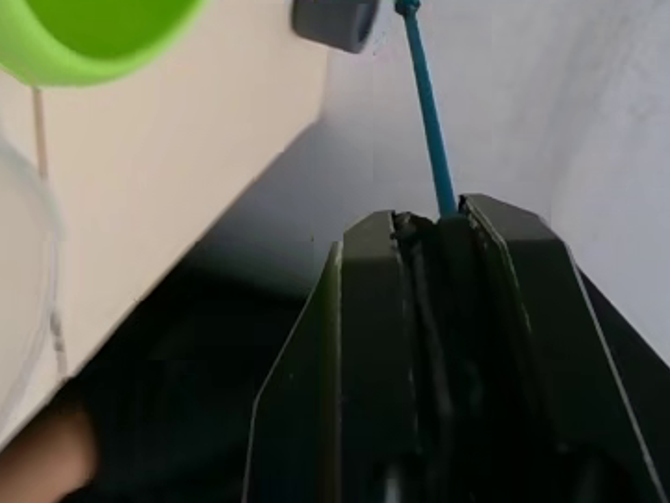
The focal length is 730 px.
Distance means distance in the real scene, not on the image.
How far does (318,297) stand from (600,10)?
57.9cm

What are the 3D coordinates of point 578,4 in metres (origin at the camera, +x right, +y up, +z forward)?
(0.199, 0.202, 0.574)

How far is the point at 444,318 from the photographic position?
0.235 feet

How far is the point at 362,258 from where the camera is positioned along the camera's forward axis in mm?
73

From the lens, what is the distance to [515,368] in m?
0.063

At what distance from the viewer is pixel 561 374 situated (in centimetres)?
6.1

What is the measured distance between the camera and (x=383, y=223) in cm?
8.2

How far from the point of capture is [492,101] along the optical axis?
645 millimetres

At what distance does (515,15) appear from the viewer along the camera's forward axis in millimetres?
596

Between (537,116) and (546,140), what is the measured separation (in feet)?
0.081

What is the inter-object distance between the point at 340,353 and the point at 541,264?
2.2 centimetres

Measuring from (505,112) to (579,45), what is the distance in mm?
89

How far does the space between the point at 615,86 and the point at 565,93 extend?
4.2cm

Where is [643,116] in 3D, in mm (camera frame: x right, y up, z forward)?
(264, 116, 603)

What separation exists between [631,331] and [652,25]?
1.891 feet

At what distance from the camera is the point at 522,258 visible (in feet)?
0.232

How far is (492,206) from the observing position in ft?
0.280

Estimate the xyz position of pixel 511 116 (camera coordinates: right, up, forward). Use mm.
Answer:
(160, 123, 647)
